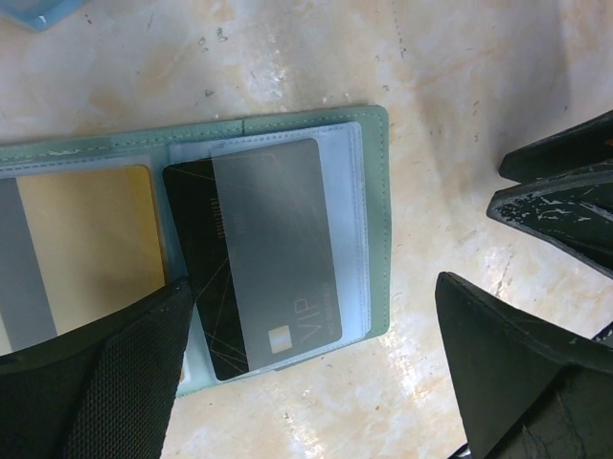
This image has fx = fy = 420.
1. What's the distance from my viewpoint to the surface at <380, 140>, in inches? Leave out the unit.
6.7
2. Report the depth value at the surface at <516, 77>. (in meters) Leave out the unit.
0.191
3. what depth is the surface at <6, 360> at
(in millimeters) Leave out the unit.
77
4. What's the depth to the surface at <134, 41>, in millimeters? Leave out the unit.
128
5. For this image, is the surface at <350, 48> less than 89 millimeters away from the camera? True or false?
false
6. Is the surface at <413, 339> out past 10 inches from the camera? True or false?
false
